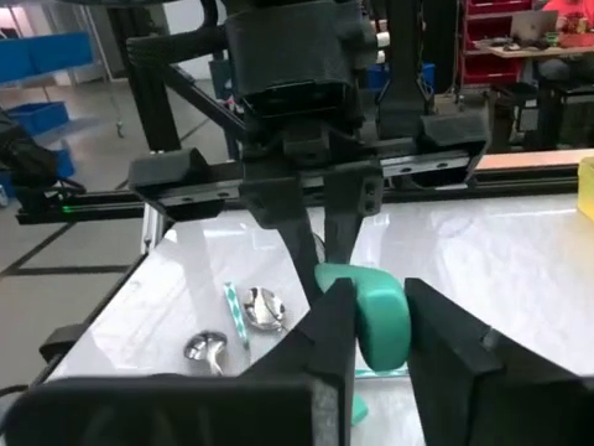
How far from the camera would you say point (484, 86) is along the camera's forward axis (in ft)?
11.46

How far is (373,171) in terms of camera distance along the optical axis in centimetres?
19.1

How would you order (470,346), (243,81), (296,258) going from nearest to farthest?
(470,346), (243,81), (296,258)

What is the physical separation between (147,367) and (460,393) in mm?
359

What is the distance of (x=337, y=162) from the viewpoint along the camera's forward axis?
20.6 cm

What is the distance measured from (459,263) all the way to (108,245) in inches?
92.24

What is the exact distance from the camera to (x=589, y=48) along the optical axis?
2.35 meters

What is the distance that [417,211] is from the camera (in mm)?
564

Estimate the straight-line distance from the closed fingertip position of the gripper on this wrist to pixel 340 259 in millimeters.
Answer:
88

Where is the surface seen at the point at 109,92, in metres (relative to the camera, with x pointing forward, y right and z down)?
(5.111, -2.267, -1.592)

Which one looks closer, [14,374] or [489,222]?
[489,222]

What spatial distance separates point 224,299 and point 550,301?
334mm

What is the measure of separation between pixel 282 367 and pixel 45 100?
204.27 inches

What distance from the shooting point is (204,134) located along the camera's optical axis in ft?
12.64

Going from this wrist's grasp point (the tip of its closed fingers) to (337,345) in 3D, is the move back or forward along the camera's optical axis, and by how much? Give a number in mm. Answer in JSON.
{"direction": "back", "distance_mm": 40}

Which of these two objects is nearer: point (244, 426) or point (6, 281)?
point (244, 426)

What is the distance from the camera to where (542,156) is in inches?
26.52

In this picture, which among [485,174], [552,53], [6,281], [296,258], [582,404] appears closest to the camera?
[582,404]

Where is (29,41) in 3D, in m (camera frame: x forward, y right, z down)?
(3.535, -2.206, -1.503)

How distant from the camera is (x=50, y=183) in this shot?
2.267 feet

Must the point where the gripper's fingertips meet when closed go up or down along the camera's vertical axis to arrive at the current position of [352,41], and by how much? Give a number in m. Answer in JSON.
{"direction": "up", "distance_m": 0.091}

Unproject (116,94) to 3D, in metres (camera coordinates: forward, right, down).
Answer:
(5.100, -2.175, -1.561)

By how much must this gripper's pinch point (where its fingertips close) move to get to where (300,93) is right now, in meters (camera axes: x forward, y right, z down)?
(0.062, -0.020, -0.074)

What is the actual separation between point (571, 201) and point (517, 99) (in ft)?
7.78

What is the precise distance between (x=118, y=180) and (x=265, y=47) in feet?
11.40

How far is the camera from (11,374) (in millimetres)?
1582

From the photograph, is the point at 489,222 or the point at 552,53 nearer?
the point at 489,222
